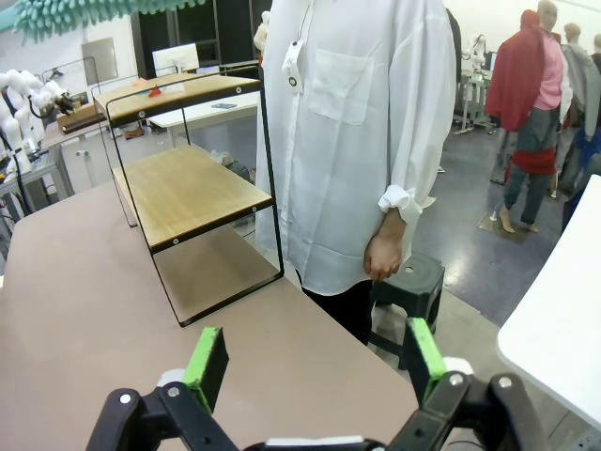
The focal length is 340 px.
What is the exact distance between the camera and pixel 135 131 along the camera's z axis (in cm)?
489.3

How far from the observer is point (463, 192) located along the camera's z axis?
8.754 feet

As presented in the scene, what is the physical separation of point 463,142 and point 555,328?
385.8cm

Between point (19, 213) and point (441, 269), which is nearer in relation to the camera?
point (441, 269)

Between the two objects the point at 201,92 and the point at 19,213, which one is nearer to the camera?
the point at 201,92

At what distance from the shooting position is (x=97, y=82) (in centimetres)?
450.0

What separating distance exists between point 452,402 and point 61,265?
852 millimetres

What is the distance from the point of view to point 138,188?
0.596 meters

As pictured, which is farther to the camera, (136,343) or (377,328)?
(377,328)

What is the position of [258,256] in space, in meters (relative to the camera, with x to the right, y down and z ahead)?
(-0.085, 0.042, 0.676)

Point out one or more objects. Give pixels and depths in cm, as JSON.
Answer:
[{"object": "dark stool", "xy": [408, 283], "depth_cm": 122.9}]

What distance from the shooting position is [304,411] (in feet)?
1.296

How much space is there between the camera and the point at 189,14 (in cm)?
527.1

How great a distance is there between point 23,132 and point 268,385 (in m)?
2.989

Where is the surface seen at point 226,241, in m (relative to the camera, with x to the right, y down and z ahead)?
(-0.161, 0.015, 0.721)

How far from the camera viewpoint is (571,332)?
437mm

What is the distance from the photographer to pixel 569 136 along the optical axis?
2.267m

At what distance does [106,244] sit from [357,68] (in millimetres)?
683
